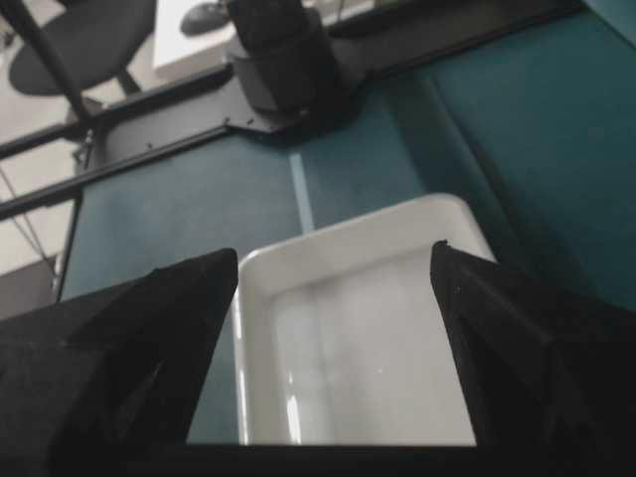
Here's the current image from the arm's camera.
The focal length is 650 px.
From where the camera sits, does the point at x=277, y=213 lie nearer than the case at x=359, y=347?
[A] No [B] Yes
[A] No
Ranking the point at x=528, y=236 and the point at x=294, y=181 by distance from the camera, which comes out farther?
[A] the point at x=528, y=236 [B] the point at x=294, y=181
[B] the point at x=294, y=181
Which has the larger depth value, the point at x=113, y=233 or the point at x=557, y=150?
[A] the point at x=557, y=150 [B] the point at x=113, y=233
[B] the point at x=113, y=233
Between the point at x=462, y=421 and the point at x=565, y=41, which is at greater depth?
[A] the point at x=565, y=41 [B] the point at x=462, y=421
[A] the point at x=565, y=41
